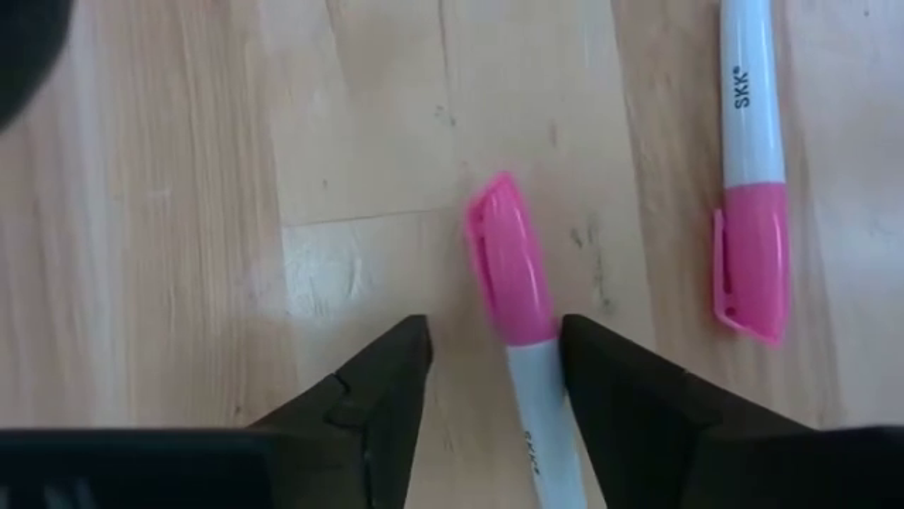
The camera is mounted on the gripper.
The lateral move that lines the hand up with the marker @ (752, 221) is 56 mm to the right.
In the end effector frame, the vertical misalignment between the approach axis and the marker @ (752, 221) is 29 mm up.
